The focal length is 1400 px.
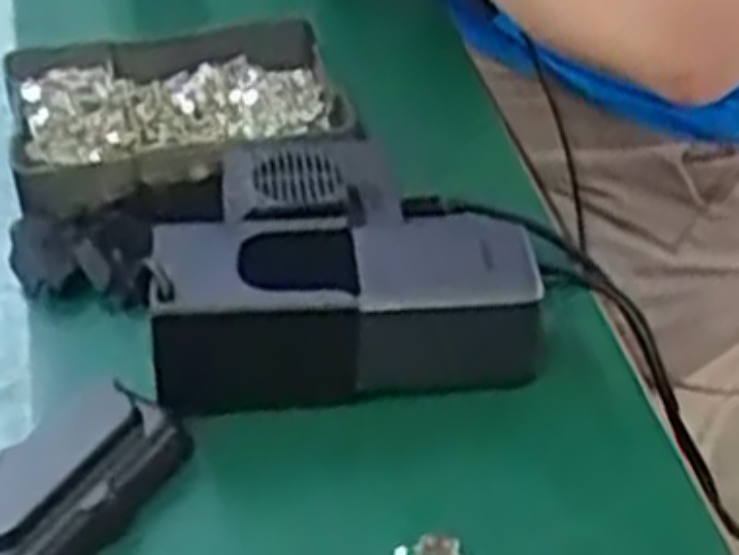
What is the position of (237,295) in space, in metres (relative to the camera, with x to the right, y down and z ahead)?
(-0.051, 0.007, 0.544)

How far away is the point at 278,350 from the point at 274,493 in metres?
0.056

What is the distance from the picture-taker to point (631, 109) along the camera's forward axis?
34.35 inches

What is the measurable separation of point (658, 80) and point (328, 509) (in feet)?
1.068

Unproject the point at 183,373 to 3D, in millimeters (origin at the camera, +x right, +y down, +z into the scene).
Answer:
(-73, 38, 550)

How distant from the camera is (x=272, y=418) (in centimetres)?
56.5

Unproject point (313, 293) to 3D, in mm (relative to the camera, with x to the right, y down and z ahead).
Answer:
(-22, 6, 545)

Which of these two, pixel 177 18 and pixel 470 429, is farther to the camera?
pixel 177 18

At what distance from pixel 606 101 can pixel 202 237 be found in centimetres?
37.2

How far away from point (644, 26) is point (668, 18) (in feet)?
0.045

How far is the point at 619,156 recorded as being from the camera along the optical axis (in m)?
0.873

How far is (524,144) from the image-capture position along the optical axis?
85.9 cm

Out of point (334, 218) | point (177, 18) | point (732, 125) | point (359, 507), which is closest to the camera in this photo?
point (359, 507)

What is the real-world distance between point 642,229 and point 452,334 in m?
0.356

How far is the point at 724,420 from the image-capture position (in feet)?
3.247

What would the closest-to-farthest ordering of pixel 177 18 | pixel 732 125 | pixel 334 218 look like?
pixel 334 218 → pixel 732 125 → pixel 177 18

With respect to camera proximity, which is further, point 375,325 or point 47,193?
point 47,193

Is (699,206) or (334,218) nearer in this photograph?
(334,218)

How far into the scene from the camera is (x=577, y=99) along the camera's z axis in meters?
0.861

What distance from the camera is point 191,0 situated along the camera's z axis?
100.6cm

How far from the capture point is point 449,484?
0.528 m

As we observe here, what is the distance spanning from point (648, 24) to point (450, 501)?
30.6 cm

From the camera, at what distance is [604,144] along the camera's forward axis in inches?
34.31
